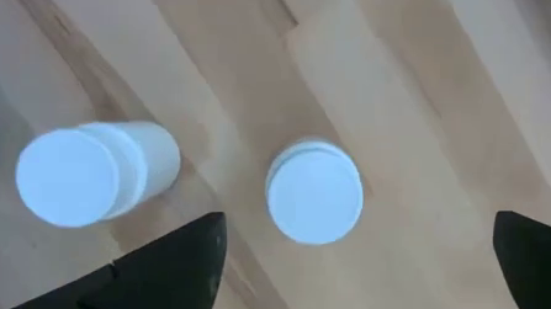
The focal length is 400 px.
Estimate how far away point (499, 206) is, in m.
0.233
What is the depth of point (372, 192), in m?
0.226
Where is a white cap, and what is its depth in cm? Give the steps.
Location: (314, 186)
Opposite edges: (266, 192), (361, 192)
Apparent size = 361 - 266 = 95 px
Real size ≈ 3.5 cm
Depth = focal length * real size / apparent size = 400 * 3.5 / 95 = 14.7 cm
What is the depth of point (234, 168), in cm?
21.8
